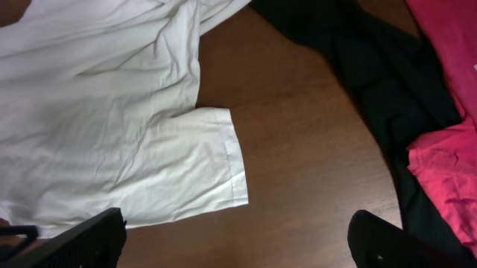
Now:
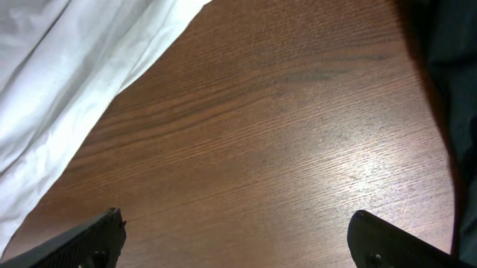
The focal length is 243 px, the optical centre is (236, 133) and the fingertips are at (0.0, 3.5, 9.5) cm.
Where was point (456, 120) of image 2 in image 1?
[374, 120]
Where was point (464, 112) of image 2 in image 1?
[377, 115]
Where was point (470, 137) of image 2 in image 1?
[386, 132]
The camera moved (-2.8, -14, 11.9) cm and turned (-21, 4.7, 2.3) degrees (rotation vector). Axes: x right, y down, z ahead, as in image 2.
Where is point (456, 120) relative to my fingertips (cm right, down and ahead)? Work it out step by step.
In image 1: (374, 120)
Lens distortion: small
Corrected for the turn = (374, 120) rotated by (21, -4.7, -2.3) degrees = (358, 22)
Shift in x = 358 - 456 = -98 px
Pixels from centre = 358 - 236 = 122 px
Depth = (focal length · move right - pixels from centre · move ahead) / shift = (243 · (-2.8) - 122 · 11.9) / (-98) = (-680.4 - 1451.8) / (-98) = -2132.2 / (-98) = 21.8 cm
Right of the camera ≈ 20.1 cm
Down from the camera ≈ -1.2 cm
Offset = (right, down, depth) - fingertips = (20.1, -1.2, 21.8) - (0.0, 3.5, 9.5) = (20.1, -4.7, 12.3) cm
If I closed now, would that point be between the fingertips? no
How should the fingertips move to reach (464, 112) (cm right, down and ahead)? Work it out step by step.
In image 1: (377, 115)
Lens distortion: small
Corrected for the turn = (377, 115) rotated by (21, -4.7, -2.3) degrees = (362, 16)
Shift in x = 362 - 464 = -102 px
Pixels from centre = 362 - 236 = 126 px
Depth = (focal length · move right - pixels from centre · move ahead) / shift = (243 · (-2.8) - 126 · 11.9) / (-102) = (-680.4 - 1499.4) / (-102) = -2179.8 / (-102) = 21.4 cm
Right of the camera ≈ 20.4 cm
Down from the camera ≈ -1.8 cm
Offset = (right, down, depth) - fingertips = (20.4, -1.8, 21.4) - (0.0, 3.5, 9.5) = (20.4, -5.3, 11.9) cm
If I closed now, would that point be between the fingertips? no
